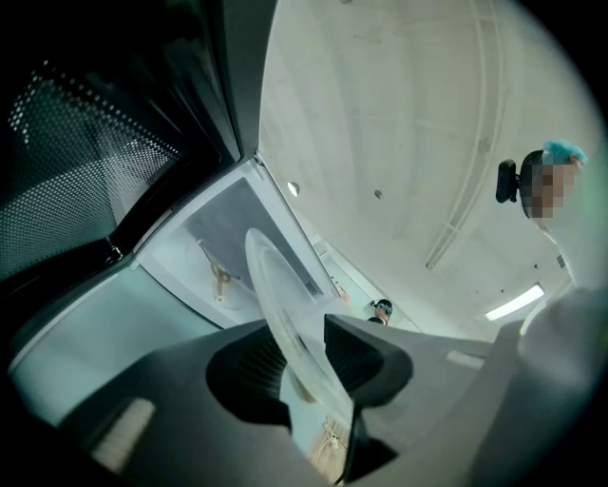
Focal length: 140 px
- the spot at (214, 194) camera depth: 15.9 centimeters.
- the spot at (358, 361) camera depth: 7.0 centimeters.
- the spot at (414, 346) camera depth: 5.1 centimeters.
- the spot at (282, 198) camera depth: 19.6 centimeters.
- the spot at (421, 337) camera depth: 5.7 centimeters.
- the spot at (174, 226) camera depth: 14.8 centimeters.
